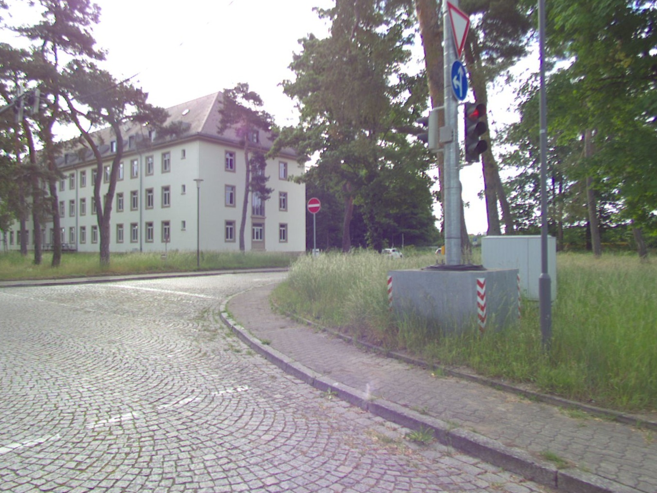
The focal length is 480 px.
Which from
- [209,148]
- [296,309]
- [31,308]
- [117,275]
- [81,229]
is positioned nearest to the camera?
[296,309]

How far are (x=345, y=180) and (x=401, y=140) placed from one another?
3.46 meters

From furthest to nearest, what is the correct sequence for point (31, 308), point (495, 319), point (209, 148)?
point (209, 148) → point (31, 308) → point (495, 319)

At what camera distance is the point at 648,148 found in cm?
1563

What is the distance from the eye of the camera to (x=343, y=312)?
28.7ft

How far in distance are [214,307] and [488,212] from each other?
1048cm

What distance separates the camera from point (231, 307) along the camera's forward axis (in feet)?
39.9

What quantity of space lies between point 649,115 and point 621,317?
42.7ft

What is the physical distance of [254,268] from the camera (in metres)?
32.4

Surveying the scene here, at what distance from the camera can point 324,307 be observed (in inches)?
375

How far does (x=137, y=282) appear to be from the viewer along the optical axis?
22.6 metres

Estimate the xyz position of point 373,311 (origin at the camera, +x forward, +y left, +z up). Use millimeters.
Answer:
(7344, -647, -950)

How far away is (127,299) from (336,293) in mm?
7459

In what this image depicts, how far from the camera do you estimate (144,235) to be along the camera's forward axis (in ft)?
164

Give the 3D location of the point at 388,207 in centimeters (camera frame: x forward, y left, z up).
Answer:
(2341, -279, 182)

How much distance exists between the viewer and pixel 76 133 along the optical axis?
853 inches

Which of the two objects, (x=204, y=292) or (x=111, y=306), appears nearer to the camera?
(x=111, y=306)

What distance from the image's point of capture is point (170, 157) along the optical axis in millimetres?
47364

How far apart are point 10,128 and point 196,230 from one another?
2491cm

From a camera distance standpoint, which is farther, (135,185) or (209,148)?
(135,185)

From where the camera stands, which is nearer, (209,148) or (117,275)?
(117,275)

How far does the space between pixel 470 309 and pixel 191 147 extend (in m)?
43.0

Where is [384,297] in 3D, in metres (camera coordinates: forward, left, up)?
(7.44, -0.81, -0.74)
